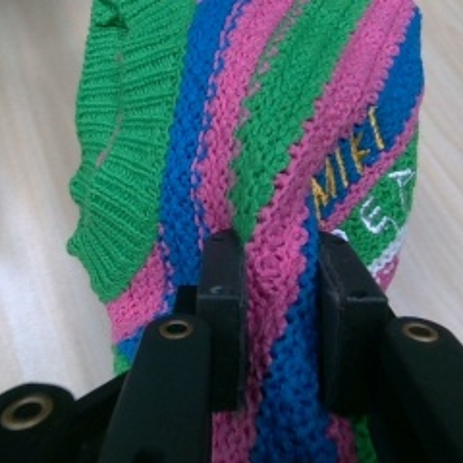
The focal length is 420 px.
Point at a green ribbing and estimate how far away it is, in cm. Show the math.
Location: (309, 51)
Endpoints: (253, 95), (305, 121)
Apparent span = √((305 − 253)² + (121 − 95)²) = 58 px
Real span ≈ 1.3 cm
Distance = focal length × real span ÷ apparent span = 420 × 1.3 ÷ 58 = 9.4 cm
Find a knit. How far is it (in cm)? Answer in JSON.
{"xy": [249, 97], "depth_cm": 9.5}
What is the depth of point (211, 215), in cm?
9.7
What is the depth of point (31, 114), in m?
0.243
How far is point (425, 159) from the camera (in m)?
0.242
